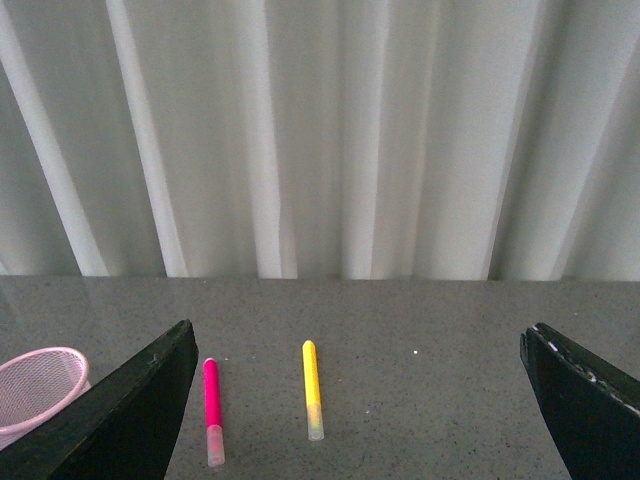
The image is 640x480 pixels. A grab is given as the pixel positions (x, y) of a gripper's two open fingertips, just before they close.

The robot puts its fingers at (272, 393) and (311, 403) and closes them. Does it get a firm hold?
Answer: No

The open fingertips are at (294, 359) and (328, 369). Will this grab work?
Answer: Yes

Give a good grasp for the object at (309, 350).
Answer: [[295, 381], [326, 378]]

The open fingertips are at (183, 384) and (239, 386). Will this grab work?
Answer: Yes

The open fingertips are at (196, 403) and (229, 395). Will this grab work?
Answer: Yes

